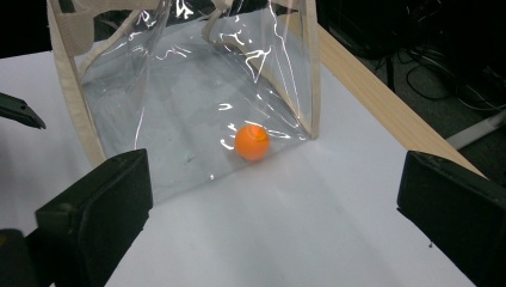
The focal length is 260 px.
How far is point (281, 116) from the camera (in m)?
0.354
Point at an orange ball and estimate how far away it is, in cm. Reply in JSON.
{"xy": [252, 136], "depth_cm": 28.6}
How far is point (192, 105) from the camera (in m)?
0.346
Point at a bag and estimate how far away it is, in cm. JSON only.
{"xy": [181, 69], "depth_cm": 38.0}
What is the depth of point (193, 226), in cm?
25.9
